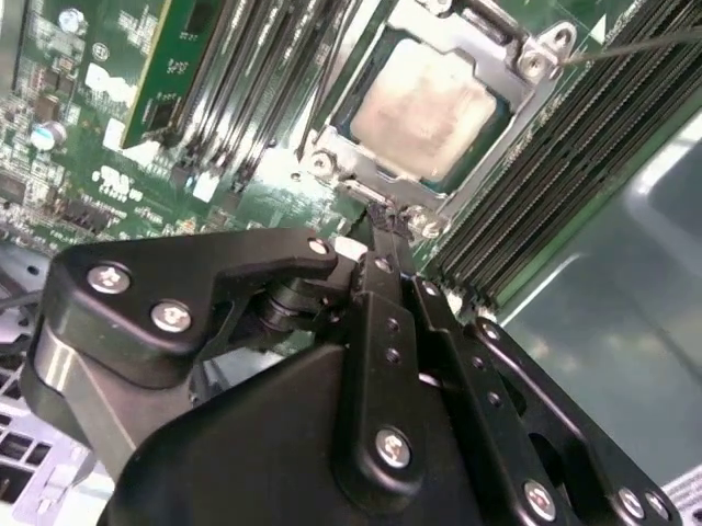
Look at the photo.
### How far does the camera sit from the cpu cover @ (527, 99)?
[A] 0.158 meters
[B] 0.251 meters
A

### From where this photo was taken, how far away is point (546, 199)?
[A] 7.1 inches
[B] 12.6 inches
A

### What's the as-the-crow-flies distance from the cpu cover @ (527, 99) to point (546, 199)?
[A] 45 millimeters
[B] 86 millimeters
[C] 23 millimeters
A

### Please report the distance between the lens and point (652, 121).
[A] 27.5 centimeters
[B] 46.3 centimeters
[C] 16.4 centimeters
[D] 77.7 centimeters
C

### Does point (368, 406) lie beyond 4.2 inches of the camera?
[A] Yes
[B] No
B

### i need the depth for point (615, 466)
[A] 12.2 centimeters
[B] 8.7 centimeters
B

